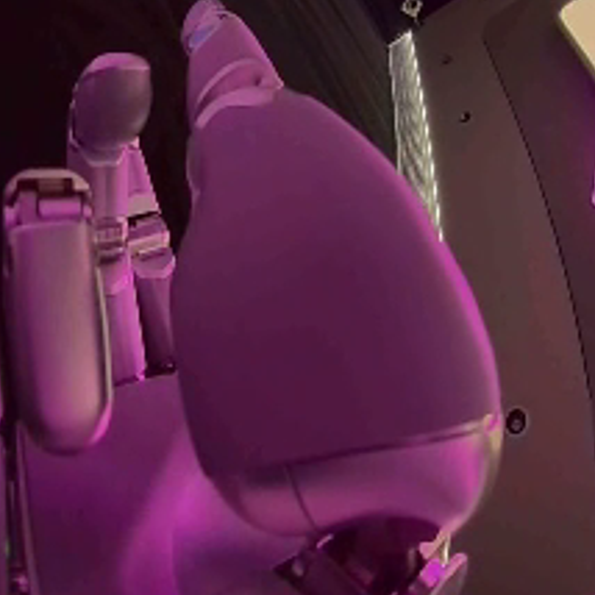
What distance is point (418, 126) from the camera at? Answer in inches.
Around 83.4in.
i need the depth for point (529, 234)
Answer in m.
Depth: 1.492m.
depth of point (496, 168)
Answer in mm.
1694mm or so.
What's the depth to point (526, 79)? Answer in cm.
Its depth is about 172.9cm.
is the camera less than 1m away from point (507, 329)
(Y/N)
N.
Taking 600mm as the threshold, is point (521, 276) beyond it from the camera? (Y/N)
Y.
